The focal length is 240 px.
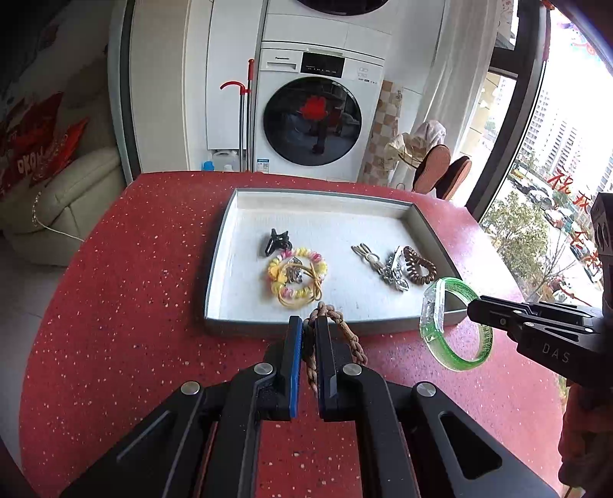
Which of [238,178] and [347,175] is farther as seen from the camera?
[347,175]

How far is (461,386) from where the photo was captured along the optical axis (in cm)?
19.3

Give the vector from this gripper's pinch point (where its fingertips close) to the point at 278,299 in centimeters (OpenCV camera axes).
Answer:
(-3.2, 0.4, 11.1)

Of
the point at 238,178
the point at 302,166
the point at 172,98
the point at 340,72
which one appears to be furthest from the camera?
the point at 302,166

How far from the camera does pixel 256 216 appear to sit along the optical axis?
330 mm

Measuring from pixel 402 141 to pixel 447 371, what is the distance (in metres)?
0.994

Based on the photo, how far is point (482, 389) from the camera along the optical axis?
0.188 metres

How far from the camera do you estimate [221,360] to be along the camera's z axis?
0.191 m

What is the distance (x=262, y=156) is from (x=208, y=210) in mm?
968

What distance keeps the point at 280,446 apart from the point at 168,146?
1.077m

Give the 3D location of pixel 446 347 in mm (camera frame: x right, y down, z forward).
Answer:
(89, 55, 127)

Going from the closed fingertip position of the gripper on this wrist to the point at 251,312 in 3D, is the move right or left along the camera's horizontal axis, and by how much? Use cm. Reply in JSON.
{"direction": "left", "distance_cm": 5.7}

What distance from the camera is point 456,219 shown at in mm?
428

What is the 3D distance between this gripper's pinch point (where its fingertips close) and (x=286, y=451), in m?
0.119

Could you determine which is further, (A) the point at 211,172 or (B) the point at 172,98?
(B) the point at 172,98

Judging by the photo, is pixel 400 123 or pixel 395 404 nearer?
pixel 395 404

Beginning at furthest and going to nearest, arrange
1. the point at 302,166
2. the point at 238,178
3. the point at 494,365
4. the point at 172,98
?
the point at 302,166, the point at 172,98, the point at 238,178, the point at 494,365

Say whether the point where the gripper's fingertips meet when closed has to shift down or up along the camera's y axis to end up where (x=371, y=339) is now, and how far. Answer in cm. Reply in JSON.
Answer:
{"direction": "down", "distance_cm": 4.4}

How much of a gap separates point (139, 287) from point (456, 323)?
38.8 cm

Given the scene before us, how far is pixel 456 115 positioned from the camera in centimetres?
79.5

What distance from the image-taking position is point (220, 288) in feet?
0.775

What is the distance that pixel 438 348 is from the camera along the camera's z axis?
13.0cm

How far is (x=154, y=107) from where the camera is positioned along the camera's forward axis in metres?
0.644

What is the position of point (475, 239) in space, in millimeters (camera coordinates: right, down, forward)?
(338, -45, 393)

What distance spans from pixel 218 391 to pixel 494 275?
44.5 cm

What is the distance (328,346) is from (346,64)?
120.8 cm

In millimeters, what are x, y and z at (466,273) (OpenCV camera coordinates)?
(251, 19, 318)
